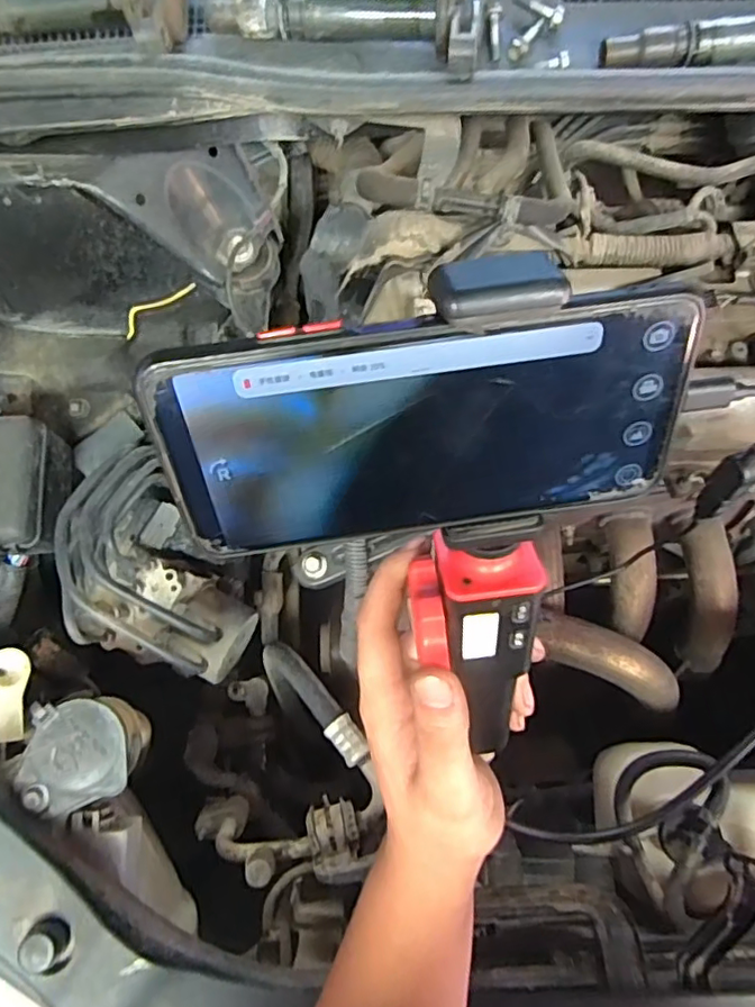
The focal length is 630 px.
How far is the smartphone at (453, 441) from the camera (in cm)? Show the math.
Edge pixels: (147, 427), (695, 355)
Actual size across the view ≈ 16.8 cm
Size in the image = √((695 − 147)² + (427 − 355)²) = 553 px
Distance from the camera = focal length × actual size / size in the image = 630 × 16.8 / 553 = 19.1 cm
